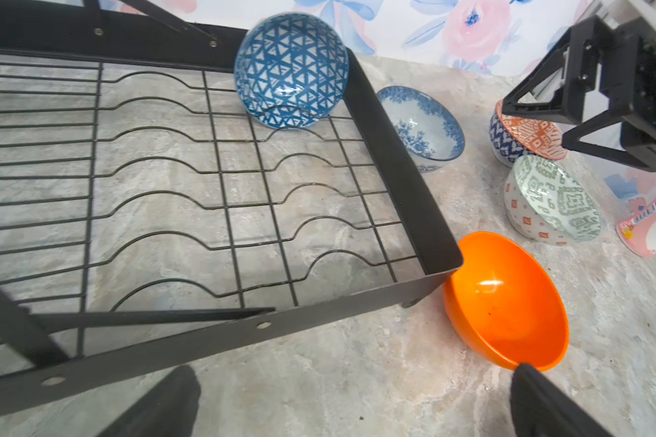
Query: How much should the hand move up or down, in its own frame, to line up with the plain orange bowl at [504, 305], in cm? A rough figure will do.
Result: For the arm to point straight at the plain orange bowl at [504, 305], its up/down shift in the gripper's own frame is 14 centimeters down.
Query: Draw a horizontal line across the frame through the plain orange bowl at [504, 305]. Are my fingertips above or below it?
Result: In the frame, the fingertips are below the plain orange bowl at [504, 305].
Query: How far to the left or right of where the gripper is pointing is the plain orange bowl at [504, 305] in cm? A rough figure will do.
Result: Taken left-right from the claw, the plain orange bowl at [504, 305] is located 15 centimeters to the right.
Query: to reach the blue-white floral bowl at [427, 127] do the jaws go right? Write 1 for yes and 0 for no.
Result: 1
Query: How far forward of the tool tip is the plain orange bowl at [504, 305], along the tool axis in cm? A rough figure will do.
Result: Depth-wise, along the approach, the plain orange bowl at [504, 305] lies in front of the fingers by 17 centimeters.
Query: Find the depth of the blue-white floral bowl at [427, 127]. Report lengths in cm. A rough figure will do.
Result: In this image, the depth of the blue-white floral bowl at [427, 127] is roughly 42 centimeters.
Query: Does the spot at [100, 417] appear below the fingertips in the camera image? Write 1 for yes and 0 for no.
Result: 1.
